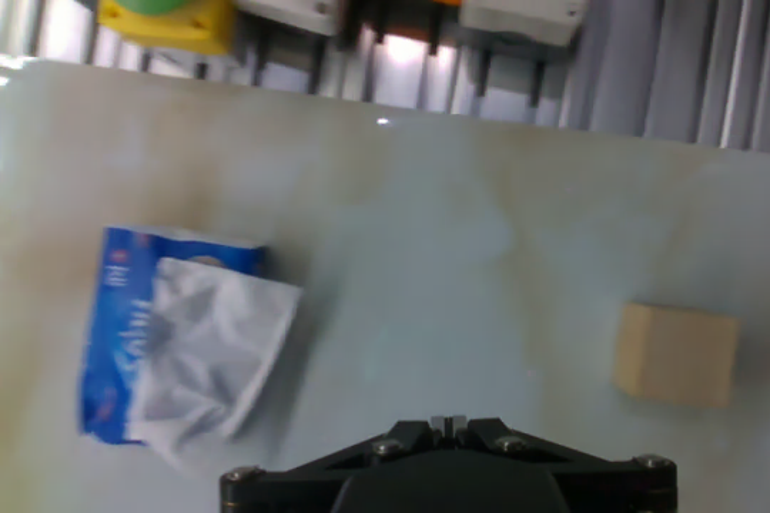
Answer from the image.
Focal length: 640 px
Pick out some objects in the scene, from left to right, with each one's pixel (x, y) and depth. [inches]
blue tissue packet: [120, 314]; 16.0 in
wooden block: [673, 355]; 16.2 in

